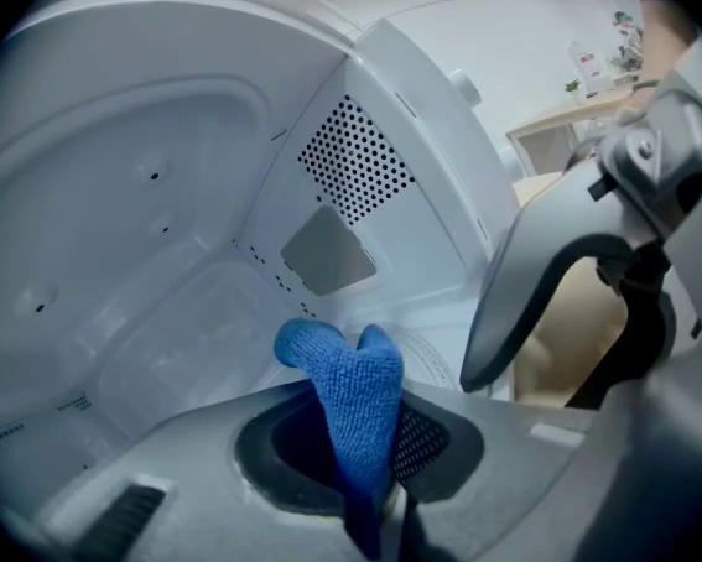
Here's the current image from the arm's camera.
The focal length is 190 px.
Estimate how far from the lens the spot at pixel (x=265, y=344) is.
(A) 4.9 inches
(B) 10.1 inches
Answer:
(B) 10.1 inches
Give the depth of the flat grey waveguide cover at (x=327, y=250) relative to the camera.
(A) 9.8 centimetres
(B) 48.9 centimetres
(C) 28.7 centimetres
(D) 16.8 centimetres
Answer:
(D) 16.8 centimetres
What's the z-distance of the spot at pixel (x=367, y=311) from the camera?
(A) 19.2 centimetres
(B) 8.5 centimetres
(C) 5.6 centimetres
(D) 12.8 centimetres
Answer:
(A) 19.2 centimetres
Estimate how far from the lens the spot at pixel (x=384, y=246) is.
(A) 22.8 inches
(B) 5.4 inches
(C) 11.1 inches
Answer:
(B) 5.4 inches
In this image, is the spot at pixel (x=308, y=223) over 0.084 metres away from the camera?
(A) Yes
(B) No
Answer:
(A) Yes
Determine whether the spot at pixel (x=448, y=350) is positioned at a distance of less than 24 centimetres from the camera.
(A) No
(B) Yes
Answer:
(B) Yes
